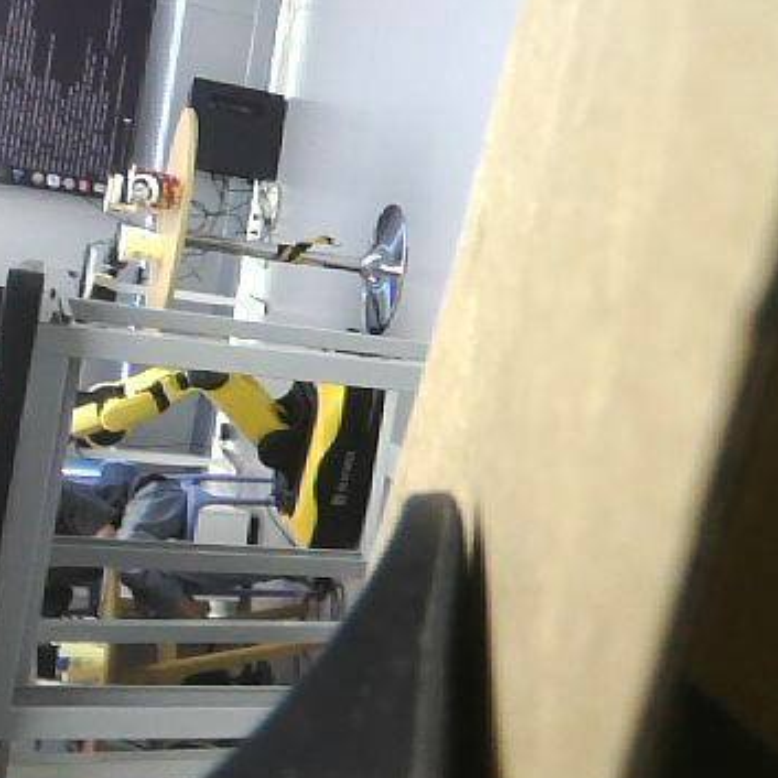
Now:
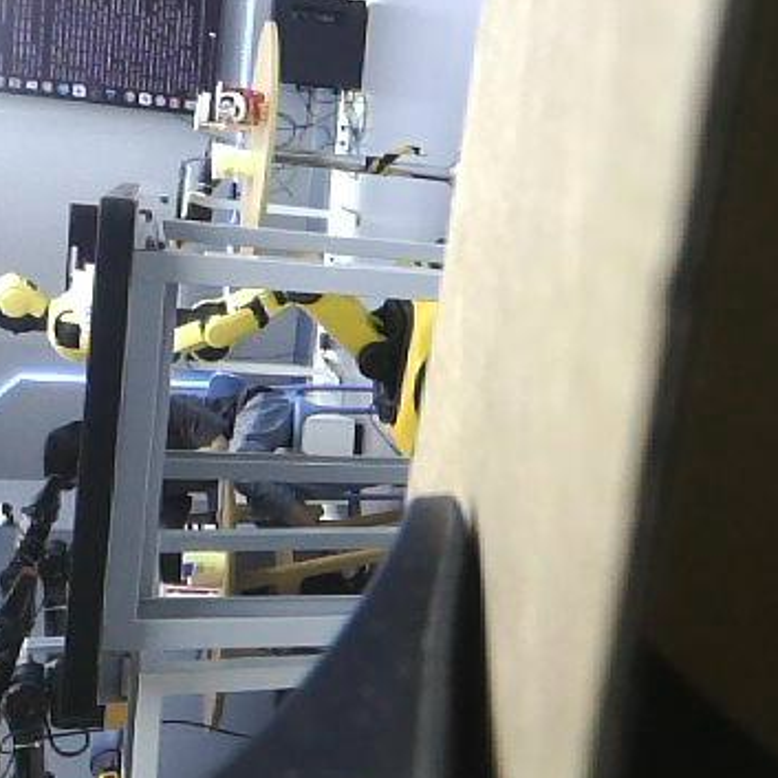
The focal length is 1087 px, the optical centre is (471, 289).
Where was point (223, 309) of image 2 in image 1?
[122, 393]
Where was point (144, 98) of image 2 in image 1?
[52, 179]
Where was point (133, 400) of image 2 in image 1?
[25, 474]
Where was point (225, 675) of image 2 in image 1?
[99, 769]
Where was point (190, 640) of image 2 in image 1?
[66, 729]
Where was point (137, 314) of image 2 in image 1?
[37, 388]
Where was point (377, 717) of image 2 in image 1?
on the gripper
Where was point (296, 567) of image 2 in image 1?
[178, 664]
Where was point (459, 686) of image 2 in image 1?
on the gripper
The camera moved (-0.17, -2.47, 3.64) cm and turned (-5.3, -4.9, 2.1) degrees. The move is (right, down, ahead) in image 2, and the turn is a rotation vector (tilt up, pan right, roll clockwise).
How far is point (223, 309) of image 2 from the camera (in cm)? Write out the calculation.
Same point in image 1: (122, 393)
Lens distortion: small
With the camera's turn undone = (122, 393) rotated by (5.3, 4.9, -2.1) degrees = (226, 302)
Parallax in y = 302 - 309 = -7 px, too small to triangulate
Depth by eye: about 359.6 cm
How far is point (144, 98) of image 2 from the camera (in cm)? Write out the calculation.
Same point in image 1: (52, 179)
Lens distortion: small
With the camera's turn undone = (52, 179) rotated by (5.3, 4.9, -2.1) degrees = (146, 94)
Parallax in y = 94 - 98 = -4 px, too small to triangulate
Depth by eye: about 494.5 cm
